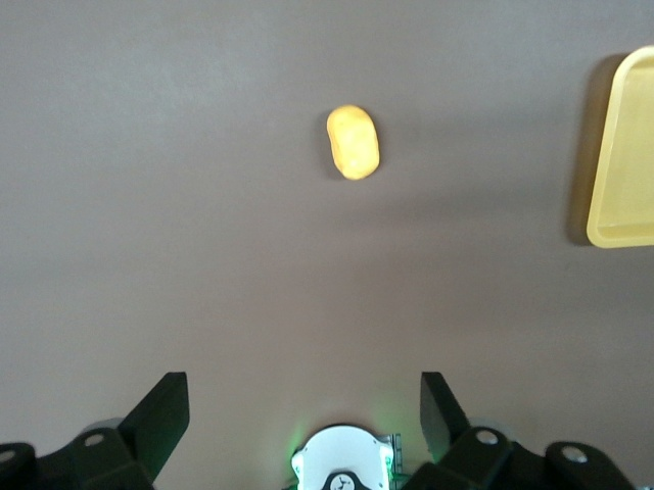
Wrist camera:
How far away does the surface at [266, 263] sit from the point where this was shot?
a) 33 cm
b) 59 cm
b)

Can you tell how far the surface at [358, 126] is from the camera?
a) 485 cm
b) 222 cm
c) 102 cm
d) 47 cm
d)

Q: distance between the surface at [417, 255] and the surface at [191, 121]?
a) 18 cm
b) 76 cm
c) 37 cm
c)

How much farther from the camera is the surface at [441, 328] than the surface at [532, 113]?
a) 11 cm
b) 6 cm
a)

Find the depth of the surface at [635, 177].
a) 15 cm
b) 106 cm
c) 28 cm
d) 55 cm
d)

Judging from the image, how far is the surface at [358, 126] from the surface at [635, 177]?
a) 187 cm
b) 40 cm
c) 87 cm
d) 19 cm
b)

